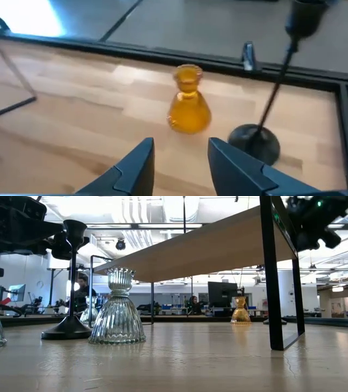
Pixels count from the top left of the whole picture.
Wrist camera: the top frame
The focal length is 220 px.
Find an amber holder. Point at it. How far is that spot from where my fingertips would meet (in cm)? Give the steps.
Where the fingertips would meet: pixel (186, 151), depth ≈ 10.9 cm
Amber holder: pixel (189, 108), depth ≈ 31.3 cm
Forward = object depth - fingertip depth = 31.3 - 10.9 = 20.4 cm
Right of the fingertips ≈ 2.4 cm
Down from the fingertips ≈ -2.7 cm
Distance = √(forward² + right² + down²) = √(20.4² + 2.4² + (-2.7)²) = 20.7 cm
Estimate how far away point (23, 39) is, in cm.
57.3
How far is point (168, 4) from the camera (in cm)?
247.2
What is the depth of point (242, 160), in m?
0.079
